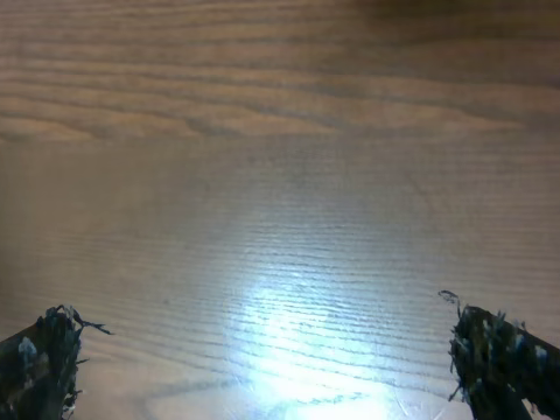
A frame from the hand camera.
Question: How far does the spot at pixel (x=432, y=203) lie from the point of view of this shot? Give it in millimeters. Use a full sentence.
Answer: Along the camera's viewing axis, the spot at pixel (x=432, y=203) is 239 mm out.

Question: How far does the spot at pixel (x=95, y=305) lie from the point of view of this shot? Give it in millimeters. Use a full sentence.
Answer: Along the camera's viewing axis, the spot at pixel (x=95, y=305) is 301 mm out.

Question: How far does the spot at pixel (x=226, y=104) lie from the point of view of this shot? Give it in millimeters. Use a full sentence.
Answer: Along the camera's viewing axis, the spot at pixel (x=226, y=104) is 257 mm out.

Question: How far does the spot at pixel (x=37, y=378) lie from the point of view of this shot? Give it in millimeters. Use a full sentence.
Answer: Along the camera's viewing axis, the spot at pixel (x=37, y=378) is 78 mm out.

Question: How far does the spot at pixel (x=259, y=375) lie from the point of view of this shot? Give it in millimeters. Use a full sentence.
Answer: Along the camera's viewing axis, the spot at pixel (x=259, y=375) is 278 mm out.

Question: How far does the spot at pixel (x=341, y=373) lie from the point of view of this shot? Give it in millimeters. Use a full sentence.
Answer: Along the camera's viewing axis, the spot at pixel (x=341, y=373) is 266 mm out.

